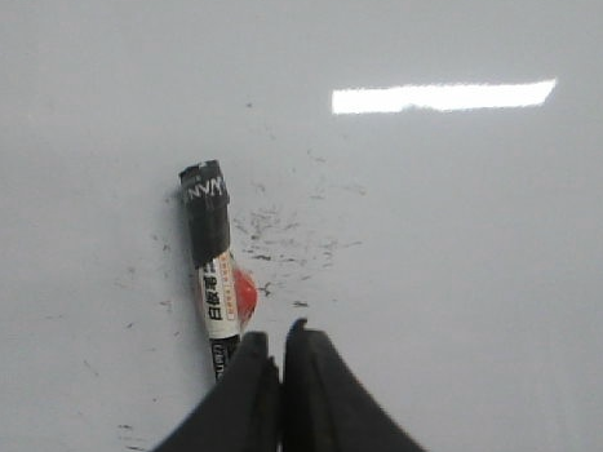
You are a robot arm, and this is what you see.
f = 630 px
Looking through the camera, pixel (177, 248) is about 0.31 m away.
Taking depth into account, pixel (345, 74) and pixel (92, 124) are 0.12 m apart.
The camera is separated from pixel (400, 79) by 0.30 m.
